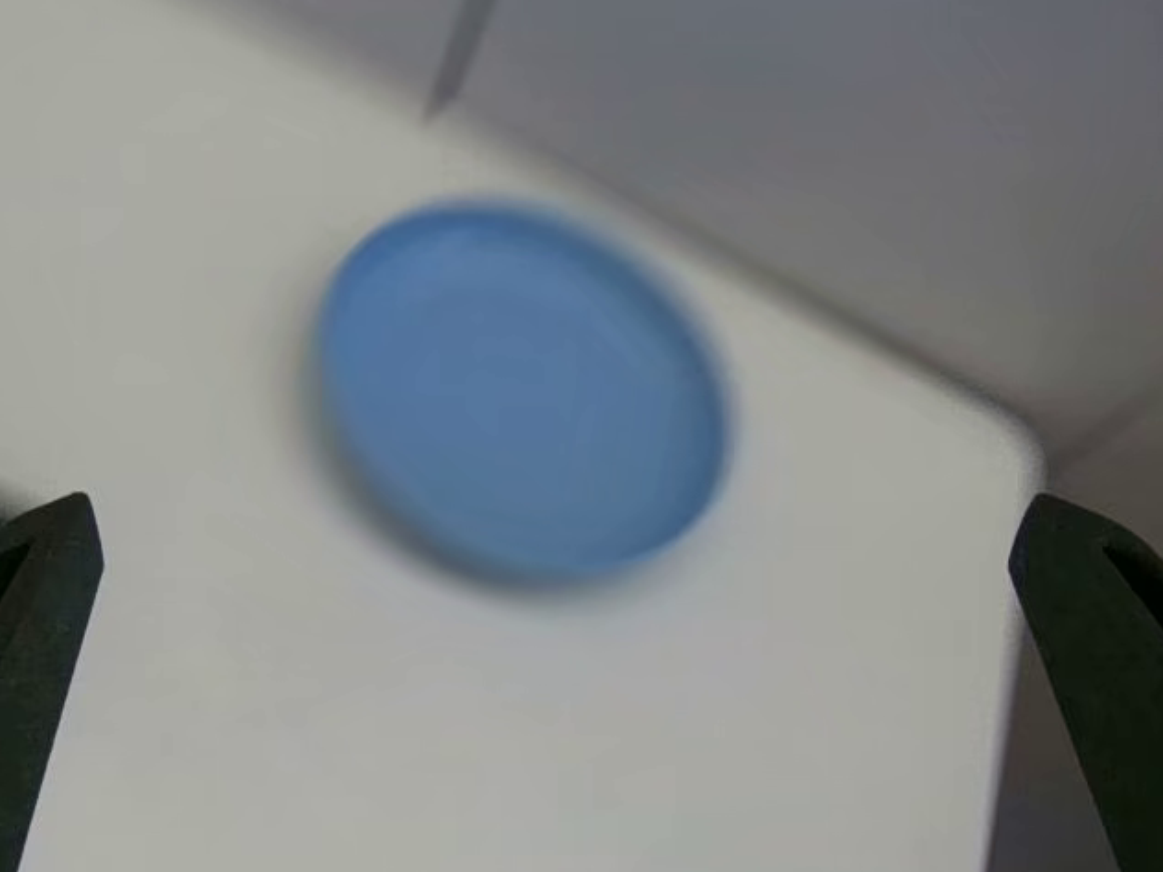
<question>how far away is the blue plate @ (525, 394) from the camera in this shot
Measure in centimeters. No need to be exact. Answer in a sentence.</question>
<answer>The distance between the lens and the blue plate @ (525, 394) is 56 cm.</answer>
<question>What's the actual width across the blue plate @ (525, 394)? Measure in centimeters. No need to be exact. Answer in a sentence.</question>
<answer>Side to side, the width of the blue plate @ (525, 394) is about 20 cm.</answer>
